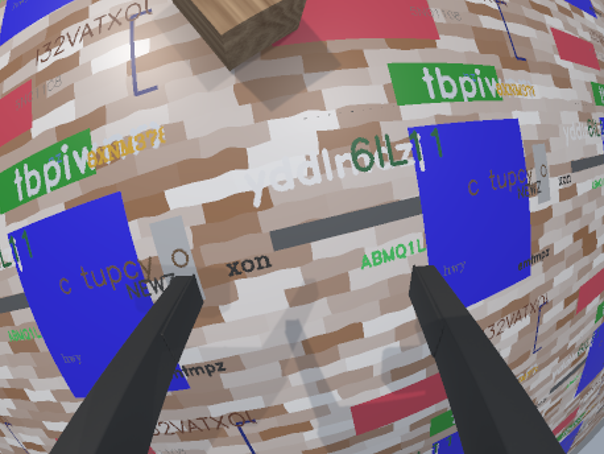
**Compute the norm of the vector from the block located at (239,9) to the spot at pixel (257,287).**
roughly 157 millimeters

**Is it the spot at pixel (257,287) or the block located at (239,9) that's farther from the camera?**
the spot at pixel (257,287)

**What distance is there between the spot at pixel (388,67) and the spot at pixel (580,401)?**
roughly 651 millimeters

**please estimate depth for the spot at pixel (331,372)**
roughly 199 millimeters

**Identify the one closer to the camera: the spot at pixel (120,53) or the spot at pixel (580,401).**
the spot at pixel (120,53)

**distance camera the spot at pixel (549,317)**
roughly 234 millimeters

**Depth reading at the spot at pixel (388,67)?**
roughly 174 millimeters

